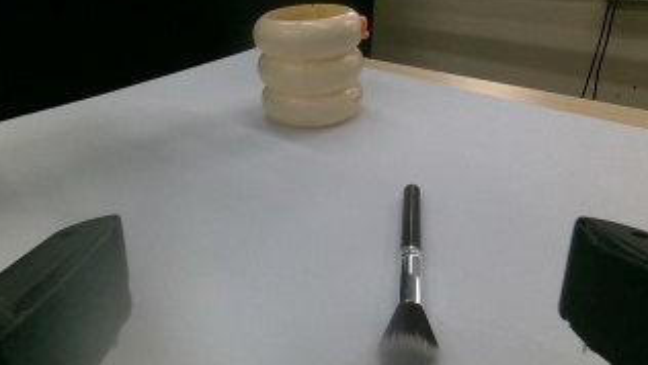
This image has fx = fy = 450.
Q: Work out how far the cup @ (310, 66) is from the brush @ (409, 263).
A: 220 mm.
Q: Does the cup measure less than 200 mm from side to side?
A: Yes.
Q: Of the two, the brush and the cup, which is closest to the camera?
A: The brush.
